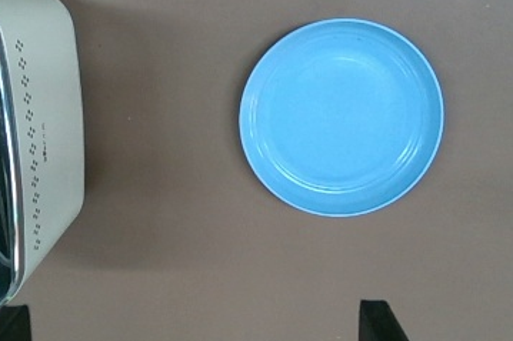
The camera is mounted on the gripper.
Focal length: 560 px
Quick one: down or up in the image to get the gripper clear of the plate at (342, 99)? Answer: Down
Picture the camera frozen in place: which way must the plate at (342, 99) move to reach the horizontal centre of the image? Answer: Left
